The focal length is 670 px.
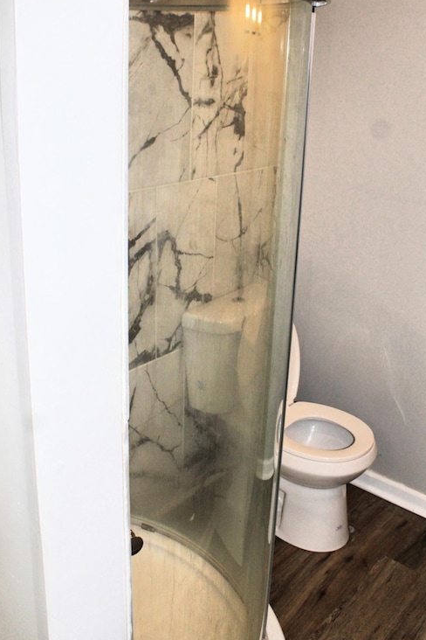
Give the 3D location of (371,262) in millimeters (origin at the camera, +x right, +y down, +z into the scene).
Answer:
(596, -215, 2508)

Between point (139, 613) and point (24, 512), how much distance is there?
54cm

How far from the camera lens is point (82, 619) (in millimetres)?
782

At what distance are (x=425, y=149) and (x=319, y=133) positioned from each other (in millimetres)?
434

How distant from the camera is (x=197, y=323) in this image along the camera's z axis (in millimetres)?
1054

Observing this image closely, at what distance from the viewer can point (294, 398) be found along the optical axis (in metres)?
2.62

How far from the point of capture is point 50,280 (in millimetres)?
643

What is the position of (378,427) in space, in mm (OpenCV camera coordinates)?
(655, 426, 2674)

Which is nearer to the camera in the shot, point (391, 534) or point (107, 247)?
point (107, 247)

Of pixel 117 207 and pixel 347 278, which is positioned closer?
pixel 117 207

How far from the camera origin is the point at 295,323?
2800 mm

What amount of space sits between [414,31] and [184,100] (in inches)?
64.1

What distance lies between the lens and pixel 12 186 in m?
0.61

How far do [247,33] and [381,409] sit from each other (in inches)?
76.6

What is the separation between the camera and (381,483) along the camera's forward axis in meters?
2.71

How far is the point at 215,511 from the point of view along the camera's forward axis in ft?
4.09

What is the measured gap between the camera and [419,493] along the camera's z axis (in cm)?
262

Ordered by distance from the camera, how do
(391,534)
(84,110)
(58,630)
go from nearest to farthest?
1. (84,110)
2. (58,630)
3. (391,534)

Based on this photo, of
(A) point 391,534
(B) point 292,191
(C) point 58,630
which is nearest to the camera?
(C) point 58,630

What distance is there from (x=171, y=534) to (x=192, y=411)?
0.22 m

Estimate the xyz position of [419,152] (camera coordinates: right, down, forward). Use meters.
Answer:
(0.72, -0.58, 2.30)

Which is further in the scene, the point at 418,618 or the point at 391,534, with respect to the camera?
the point at 391,534

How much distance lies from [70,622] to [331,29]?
2.24 meters
